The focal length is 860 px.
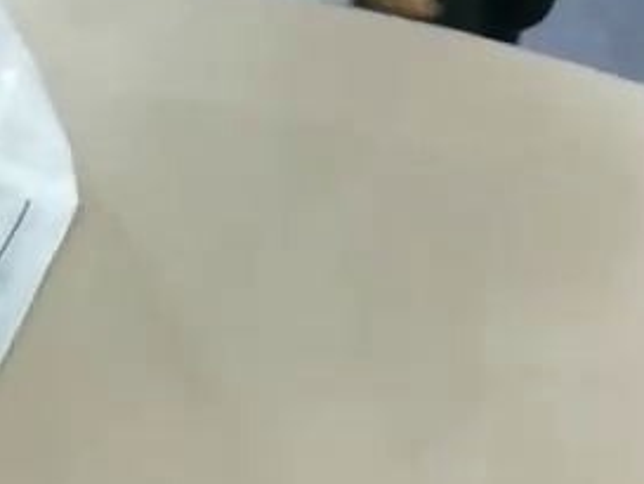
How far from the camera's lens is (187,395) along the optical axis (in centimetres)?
47.1

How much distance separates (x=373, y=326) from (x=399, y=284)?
0.101 ft

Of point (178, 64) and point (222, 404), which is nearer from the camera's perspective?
point (222, 404)

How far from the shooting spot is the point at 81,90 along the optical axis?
0.611 metres

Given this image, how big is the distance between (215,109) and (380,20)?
0.137 metres

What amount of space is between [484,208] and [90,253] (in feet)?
0.806

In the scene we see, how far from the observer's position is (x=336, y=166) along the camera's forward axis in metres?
0.544

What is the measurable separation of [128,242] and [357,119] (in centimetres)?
16.8

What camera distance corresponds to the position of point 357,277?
500 mm

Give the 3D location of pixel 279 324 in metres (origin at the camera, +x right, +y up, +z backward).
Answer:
(-0.024, -0.047, -0.489)

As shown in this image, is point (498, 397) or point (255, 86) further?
point (255, 86)

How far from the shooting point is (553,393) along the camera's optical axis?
0.449 m

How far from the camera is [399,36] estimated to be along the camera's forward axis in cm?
59.8

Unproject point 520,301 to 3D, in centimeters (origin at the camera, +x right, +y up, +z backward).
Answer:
(11.3, -3.1, -48.0)

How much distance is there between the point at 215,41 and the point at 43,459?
1.066 ft

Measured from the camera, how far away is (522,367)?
45.9 centimetres

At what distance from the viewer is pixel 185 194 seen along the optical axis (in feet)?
1.793

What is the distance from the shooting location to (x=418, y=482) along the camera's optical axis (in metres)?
0.432

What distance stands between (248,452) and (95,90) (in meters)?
0.302

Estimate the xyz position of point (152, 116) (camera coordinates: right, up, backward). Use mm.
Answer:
(-116, 88, -587)
